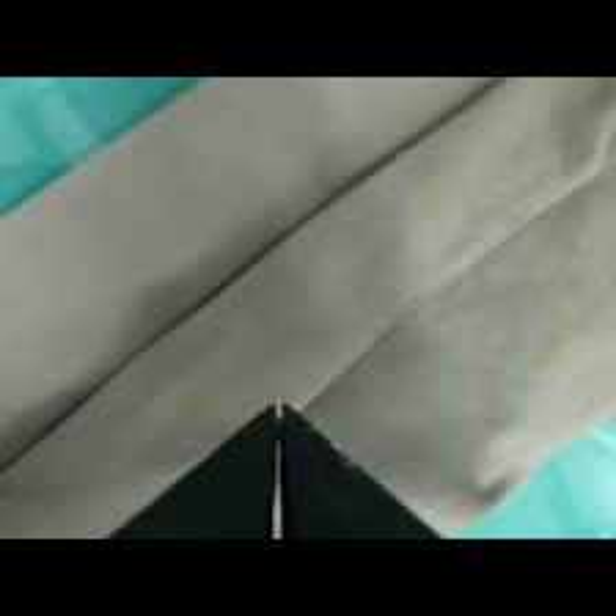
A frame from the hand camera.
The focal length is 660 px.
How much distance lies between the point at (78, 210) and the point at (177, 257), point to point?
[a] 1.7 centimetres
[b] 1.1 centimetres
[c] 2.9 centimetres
c
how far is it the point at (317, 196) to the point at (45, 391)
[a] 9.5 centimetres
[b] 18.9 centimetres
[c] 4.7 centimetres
a
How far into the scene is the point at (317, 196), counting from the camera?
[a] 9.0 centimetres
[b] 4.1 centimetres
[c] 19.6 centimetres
c
